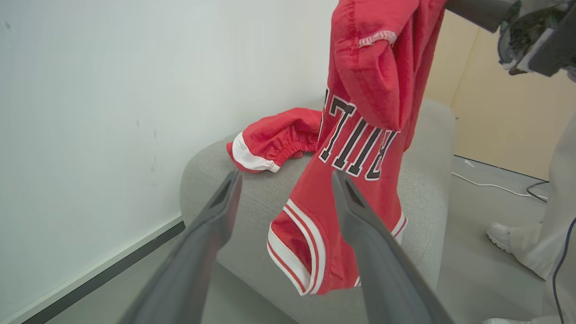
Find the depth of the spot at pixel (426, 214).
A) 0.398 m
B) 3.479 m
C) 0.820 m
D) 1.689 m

A) 0.398 m

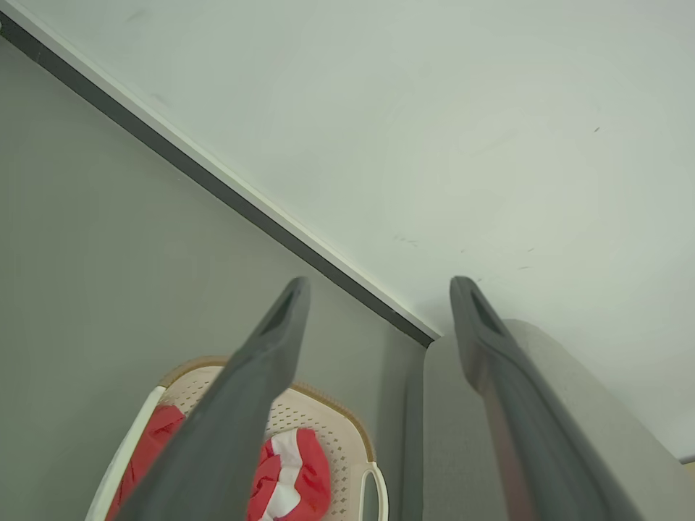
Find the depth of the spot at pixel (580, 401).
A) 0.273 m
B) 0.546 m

B) 0.546 m

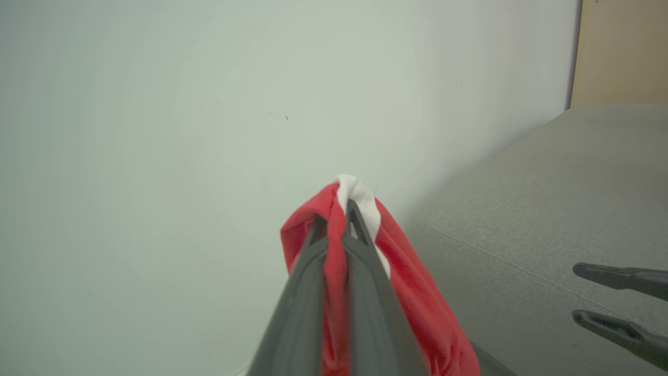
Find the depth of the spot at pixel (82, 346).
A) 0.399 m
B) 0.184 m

A) 0.399 m

